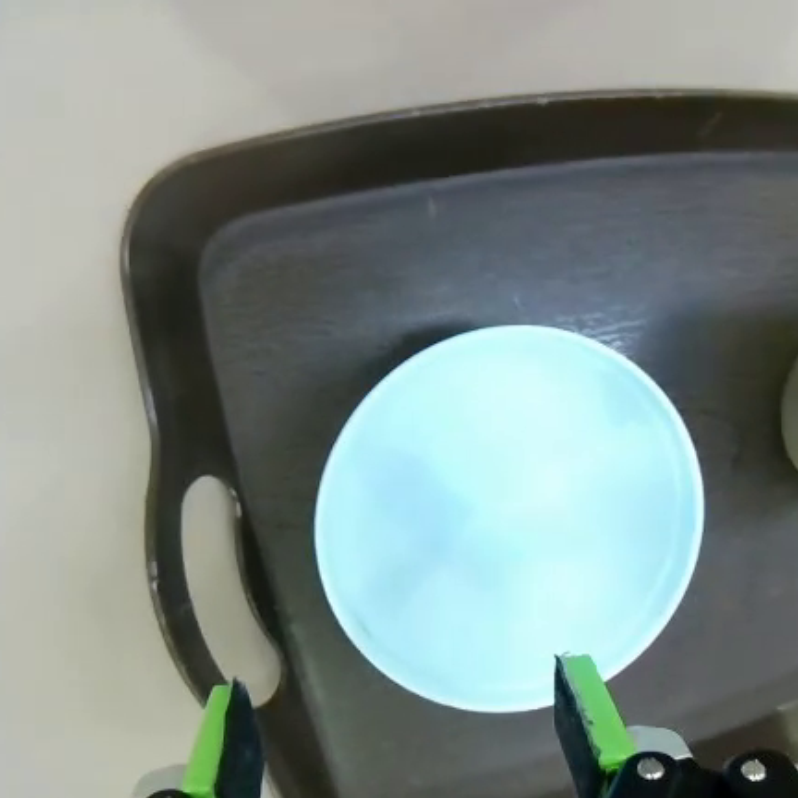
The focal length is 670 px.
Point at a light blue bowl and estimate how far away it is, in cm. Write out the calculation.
Location: (510, 512)
Opposite edges: (327, 600), (688, 435)
Apparent span = sqrt((688 - 327)^2 + (600 - 435)^2) = 397 px
Physical span ≈ 11.4 cm
Depth = focal length * physical span / apparent span = 670 * 11.4 / 397 = 19.2 cm
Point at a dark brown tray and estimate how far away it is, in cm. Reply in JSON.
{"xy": [499, 222], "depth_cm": 22.4}
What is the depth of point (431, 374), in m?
0.177
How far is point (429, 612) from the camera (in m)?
0.194
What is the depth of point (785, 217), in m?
0.241
